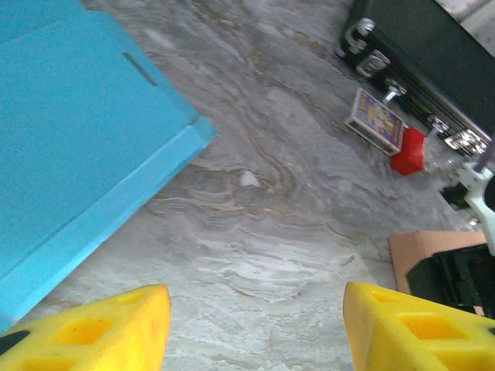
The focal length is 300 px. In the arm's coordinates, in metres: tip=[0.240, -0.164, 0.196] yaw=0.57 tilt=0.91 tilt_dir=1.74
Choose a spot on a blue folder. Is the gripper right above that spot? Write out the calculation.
Blue folder: pixel (70, 131)
Spot straight below the gripper: (154, 301)
Gap right in the image ≈ -0.082 m
Gap up in the image ≈ 0.122 m
Image right, in the arm's axes = (cos(yaw), sin(yaw)) = (cos(0.57), sin(0.57)) = (0.842, 0.540)
Image up, in the arm's axes = (-sin(yaw), cos(yaw)) = (-0.540, 0.842)
Move = gap right × image right + gap up × image up = -0.082 × (0.842, 0.540) + 0.122 × (-0.540, 0.842) = (-0.135, 0.058) m
Goal = tip + move = (0.240, -0.164) + (-0.135, 0.058) = (0.105, -0.106) m
Length of the move = √((-0.135)² + 0.058²) = 0.147 m
Lined up (within 0.02 m)? 0.147 ≥ 0.02, so no
